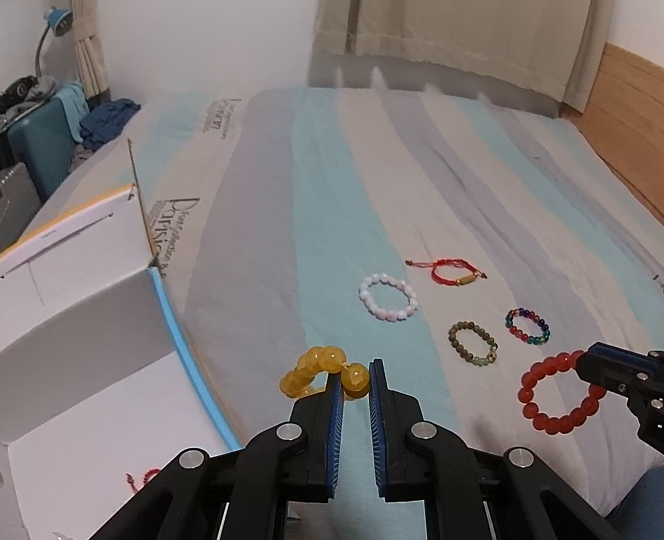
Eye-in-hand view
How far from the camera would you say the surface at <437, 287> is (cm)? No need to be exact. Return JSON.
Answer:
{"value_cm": 40}
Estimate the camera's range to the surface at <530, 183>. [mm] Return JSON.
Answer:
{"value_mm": 694}
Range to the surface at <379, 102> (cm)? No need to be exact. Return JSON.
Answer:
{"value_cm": 96}
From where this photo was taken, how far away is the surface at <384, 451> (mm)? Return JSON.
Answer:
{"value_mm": 68}
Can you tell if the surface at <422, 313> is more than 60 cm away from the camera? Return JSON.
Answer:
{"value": false}
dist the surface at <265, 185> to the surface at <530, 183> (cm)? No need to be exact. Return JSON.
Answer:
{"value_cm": 66}
